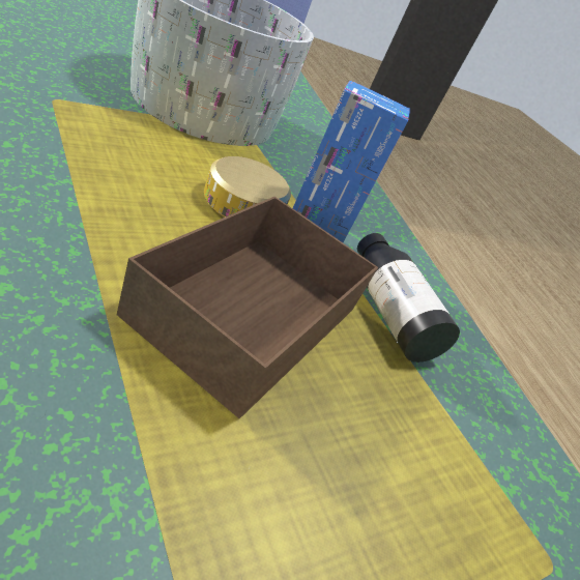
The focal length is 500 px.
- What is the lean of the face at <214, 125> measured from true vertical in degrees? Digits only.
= 6
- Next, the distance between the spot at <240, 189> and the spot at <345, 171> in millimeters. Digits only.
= 100
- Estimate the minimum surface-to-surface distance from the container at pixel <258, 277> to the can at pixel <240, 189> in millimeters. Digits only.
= 17
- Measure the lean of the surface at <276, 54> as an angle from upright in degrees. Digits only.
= 0
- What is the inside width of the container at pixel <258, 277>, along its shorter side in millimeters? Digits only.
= 110
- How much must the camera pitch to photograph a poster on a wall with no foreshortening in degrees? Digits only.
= 36
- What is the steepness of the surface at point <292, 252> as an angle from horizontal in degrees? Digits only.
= 90
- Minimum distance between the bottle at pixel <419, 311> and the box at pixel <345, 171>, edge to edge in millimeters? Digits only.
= 14
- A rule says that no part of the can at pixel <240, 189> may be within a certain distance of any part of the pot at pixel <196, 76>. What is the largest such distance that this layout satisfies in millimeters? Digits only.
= 88
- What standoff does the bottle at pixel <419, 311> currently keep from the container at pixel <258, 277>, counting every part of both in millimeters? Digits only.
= 16
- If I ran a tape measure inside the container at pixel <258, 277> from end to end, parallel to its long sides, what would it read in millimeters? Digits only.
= 168
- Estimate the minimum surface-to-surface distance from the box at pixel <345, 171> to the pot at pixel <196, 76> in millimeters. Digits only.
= 140
